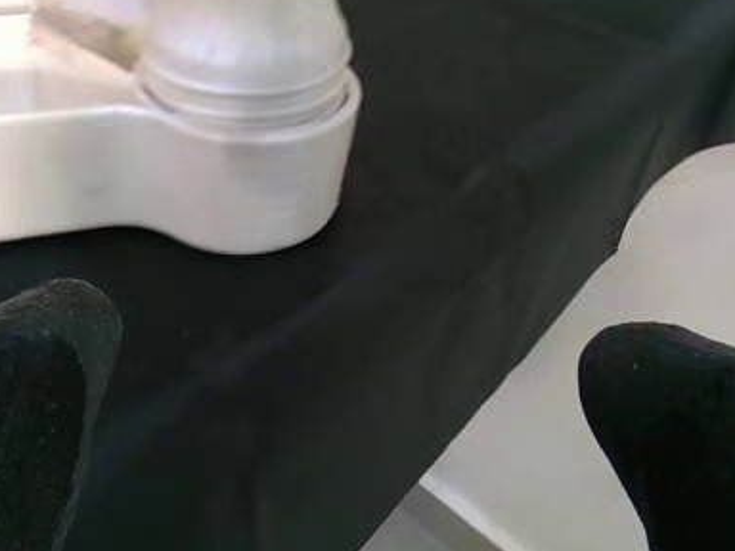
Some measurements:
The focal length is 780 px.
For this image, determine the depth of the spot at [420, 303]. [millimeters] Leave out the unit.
268

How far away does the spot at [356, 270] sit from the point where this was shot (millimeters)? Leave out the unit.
240

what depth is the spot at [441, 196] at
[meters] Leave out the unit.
0.271

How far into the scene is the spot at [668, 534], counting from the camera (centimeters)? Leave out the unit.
8.7

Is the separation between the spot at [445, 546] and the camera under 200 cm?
yes

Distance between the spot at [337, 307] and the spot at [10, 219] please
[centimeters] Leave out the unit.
9.7

